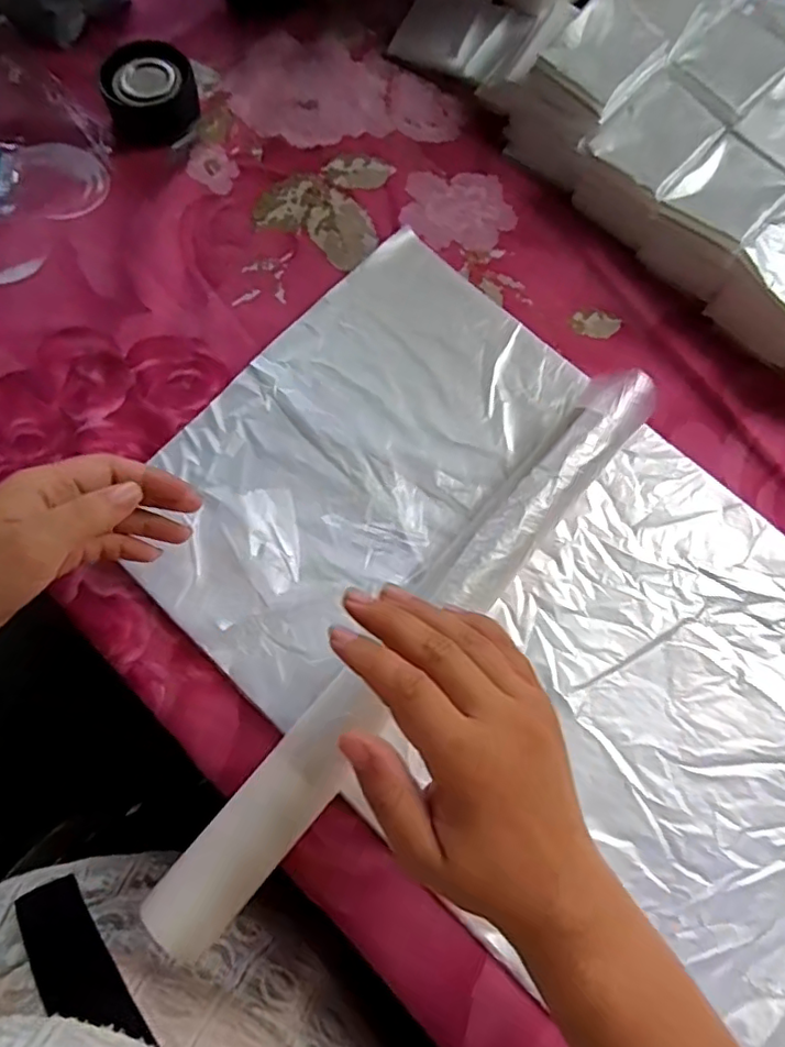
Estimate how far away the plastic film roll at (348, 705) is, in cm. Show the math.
Endpoints: (647, 375), (159, 943)
Physical size ≈ 42.4 cm
Size in the image = √((647 − 159)² + (943 − 375)²) = 749 px
Focal length ≈ 620 px
Distance from the camera = focal length × physical size / size in the image = 620 × 42.4 / 749 = 35.1 cm
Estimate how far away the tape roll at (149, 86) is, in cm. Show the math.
Endpoints: (149, 39), (149, 147)
Physical size ≈ 8.0 cm
Size in the image = 147 − 39 = 108 px
Distance from the camera = focal length × physical size / size in the image = 620 × 8.0 / 108 = 45.9 cm
